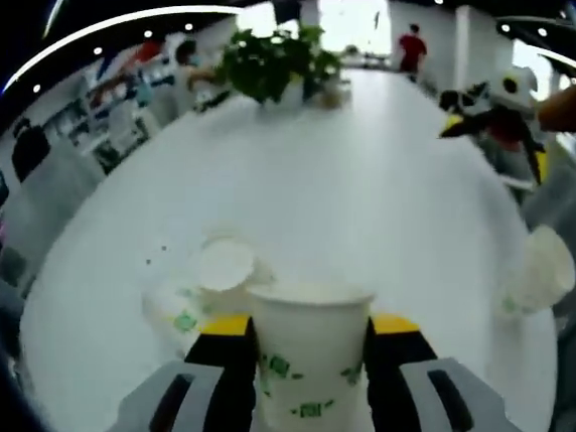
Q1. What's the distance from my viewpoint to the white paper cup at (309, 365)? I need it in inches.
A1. Close to 3.0 inches.

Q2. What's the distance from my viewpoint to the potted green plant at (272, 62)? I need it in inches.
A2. Close to 18.1 inches.

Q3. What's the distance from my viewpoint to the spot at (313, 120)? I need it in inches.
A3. Close to 21.9 inches.

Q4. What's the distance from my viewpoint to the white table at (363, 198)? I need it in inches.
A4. Close to 11.8 inches.

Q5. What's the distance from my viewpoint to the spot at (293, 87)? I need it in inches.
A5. Close to 22.7 inches.

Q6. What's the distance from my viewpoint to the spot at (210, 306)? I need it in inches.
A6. Close to 5.6 inches.

